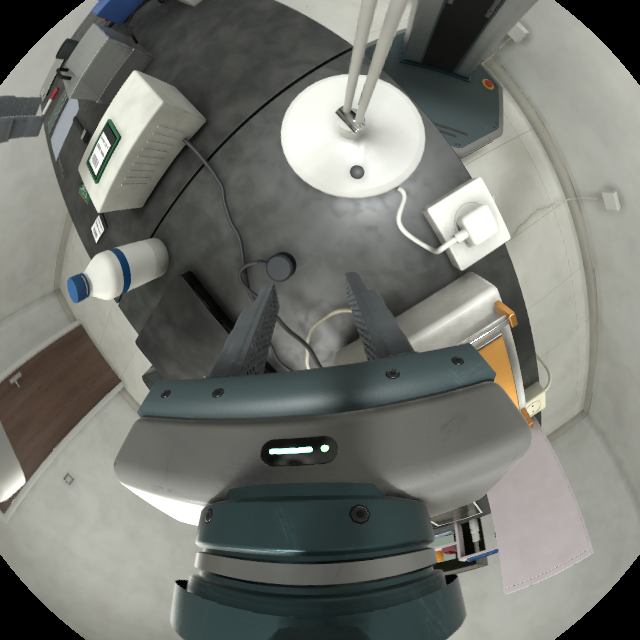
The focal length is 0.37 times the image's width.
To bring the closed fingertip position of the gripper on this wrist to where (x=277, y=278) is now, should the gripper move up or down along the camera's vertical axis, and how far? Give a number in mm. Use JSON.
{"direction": "up", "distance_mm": 26}

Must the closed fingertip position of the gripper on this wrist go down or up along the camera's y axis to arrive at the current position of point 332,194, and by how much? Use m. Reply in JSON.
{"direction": "up", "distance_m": 0.118}

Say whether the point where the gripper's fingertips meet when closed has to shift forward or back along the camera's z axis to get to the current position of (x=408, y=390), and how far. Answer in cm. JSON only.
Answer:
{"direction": "back", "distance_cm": 14.2}

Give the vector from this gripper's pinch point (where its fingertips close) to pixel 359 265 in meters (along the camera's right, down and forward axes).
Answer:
(0.057, -0.042, 0.085)

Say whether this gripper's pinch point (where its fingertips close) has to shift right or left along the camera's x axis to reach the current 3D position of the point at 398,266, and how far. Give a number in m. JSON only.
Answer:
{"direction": "right", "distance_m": 0.106}

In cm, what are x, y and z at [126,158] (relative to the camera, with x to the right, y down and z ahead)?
(-23.6, -19.7, 17.5)

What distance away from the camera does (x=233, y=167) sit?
258mm

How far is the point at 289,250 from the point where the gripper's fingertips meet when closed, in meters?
0.12

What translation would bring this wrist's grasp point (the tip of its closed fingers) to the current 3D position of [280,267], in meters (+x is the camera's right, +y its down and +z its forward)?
(-0.041, -0.039, 0.080)

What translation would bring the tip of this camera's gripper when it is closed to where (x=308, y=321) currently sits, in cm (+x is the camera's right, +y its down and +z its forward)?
(-0.9, 2.8, 12.9)

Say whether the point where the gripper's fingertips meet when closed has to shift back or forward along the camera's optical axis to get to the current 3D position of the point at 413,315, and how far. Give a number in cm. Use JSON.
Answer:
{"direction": "forward", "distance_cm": 6.1}

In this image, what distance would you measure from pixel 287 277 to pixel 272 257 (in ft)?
0.10

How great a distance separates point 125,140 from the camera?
0.16 m

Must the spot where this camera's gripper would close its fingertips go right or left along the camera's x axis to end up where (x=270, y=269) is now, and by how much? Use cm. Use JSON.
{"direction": "left", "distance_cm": 5.4}

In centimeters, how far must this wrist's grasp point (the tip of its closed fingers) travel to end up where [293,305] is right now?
12.6

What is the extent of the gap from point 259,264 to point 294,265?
4.5 centimetres

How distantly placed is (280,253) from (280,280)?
0.03 meters

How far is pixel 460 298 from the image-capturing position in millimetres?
225

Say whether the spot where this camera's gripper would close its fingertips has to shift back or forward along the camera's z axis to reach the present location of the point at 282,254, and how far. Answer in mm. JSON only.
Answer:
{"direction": "forward", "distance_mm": 77}

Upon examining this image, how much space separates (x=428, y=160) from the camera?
0.22 m
